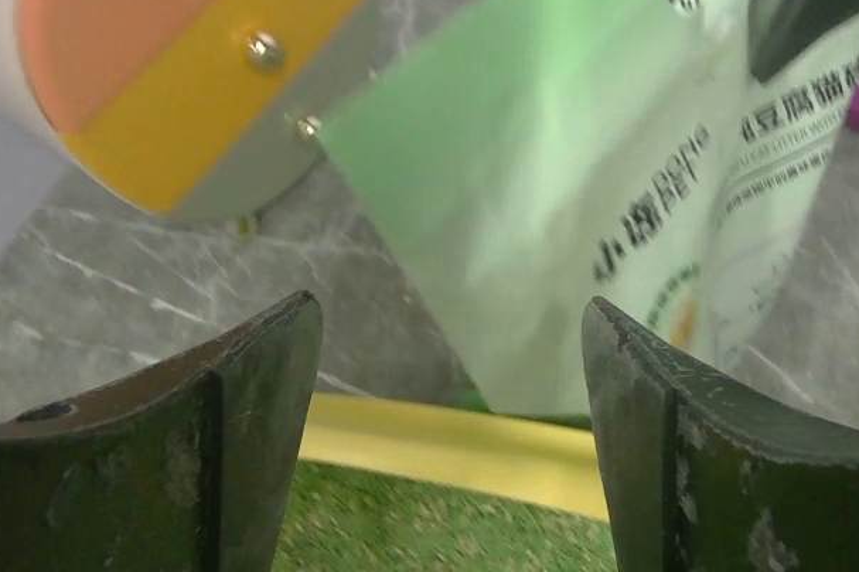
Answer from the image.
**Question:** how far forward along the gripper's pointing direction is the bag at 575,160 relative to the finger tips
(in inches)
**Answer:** 1.5 in in the pointing direction.

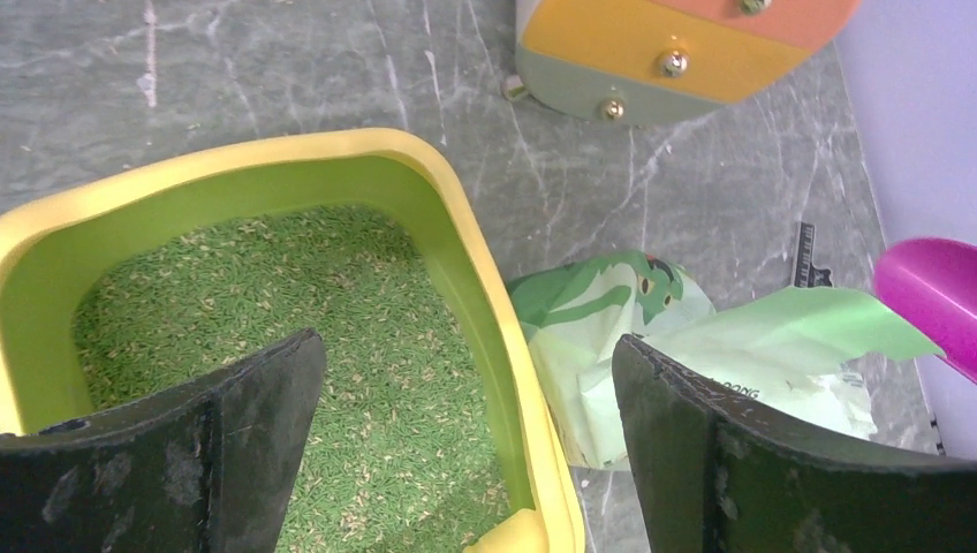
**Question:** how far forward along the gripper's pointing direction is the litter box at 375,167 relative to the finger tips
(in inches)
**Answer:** 6.5 in in the pointing direction.

